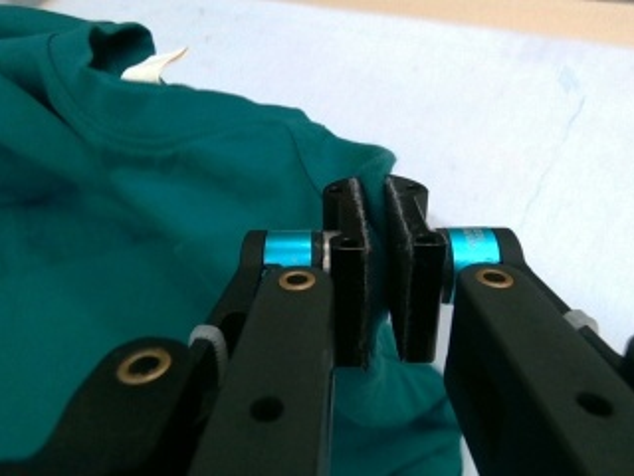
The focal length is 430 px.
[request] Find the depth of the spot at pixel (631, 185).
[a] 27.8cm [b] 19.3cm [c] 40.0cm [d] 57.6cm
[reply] [b]
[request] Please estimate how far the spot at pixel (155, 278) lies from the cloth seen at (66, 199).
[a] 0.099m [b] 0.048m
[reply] [a]
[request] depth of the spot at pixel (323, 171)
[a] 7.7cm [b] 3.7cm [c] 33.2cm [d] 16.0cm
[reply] [d]
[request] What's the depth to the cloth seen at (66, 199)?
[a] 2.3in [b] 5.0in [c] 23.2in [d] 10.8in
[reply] [d]
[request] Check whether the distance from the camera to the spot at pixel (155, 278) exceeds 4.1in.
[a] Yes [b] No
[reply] [a]
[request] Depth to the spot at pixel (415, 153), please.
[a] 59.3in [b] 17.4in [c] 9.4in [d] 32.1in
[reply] [c]
